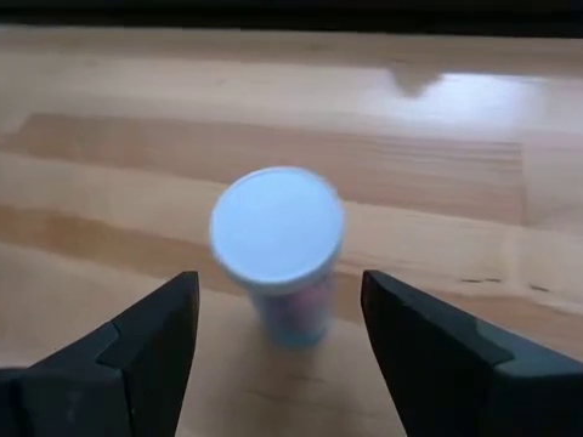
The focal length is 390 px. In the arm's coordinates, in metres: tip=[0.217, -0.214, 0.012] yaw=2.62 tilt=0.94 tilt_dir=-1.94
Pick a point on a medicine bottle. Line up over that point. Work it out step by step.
Medicine bottle: pixel (277, 248)
Going straight down, the gripper lands at: (285, 284)
Offset right in the picture: about 0.003 m
Offset up in the picture: about -0.007 m, ignoring height (the point only appears above the landing spot because of the viewpoint)
Picture right, in the arm's axes = (cos(yaw), sin(yaw)) = (cos(2.62), sin(2.62)) = (-0.867, 0.498)
Picture up, in the arm's axes = (-sin(yaw), cos(yaw)) = (-0.498, -0.867)
Move = offset right * picture right + offset up * picture up = 0.003 * (-0.867, 0.498) + (-0.007) * (-0.498, -0.867) = (0.001, 0.008) m
Goal = tip + move = (0.217, -0.214) + (0.001, 0.008) = (0.218, -0.206) m
Distance to move = sqrt(0.001^2 + 0.008^2) = 0.008 m
Lined up already (within 0.02 m)? 0.008 < 0.02, so yes
